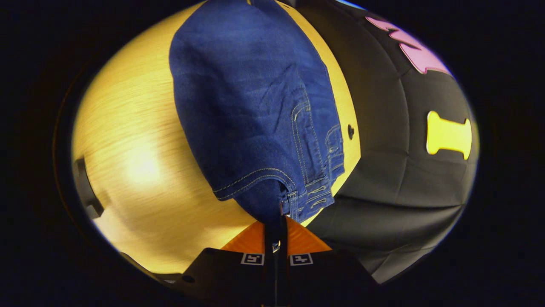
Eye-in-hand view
I want the one farther from the camera, the waistband at pixel (280, 204) or the surface at (205, 167). Tell me briefly.
the waistband at pixel (280, 204)
Am I right that the surface at (196, 146) is closer to the camera than the surface at (330, 133), or not?
Yes.
Depth estimate for the surface at (385, 113), please. No need to be exact. Tell me briefly.
Its depth is about 36 centimetres.
Need the closer of the surface at (253, 146) and the surface at (353, 134) to the camera. Tell me briefly.
That would be the surface at (253, 146).
From where this photo was taken, how far away is the surface at (339, 151)? No need to be exact. Tell me briefly.
30 centimetres or so.
I need the actual distance from the waistband at pixel (280, 204) to the surface at (385, 113), not the on-screen one. No need to be exact. Tell me briefly.
They're about 54 centimetres apart.
Measure how far the surface at (330, 133) and the surface at (196, 146) are from each other. No need to be exact. Tell me briefly.
I'd say 26 centimetres.
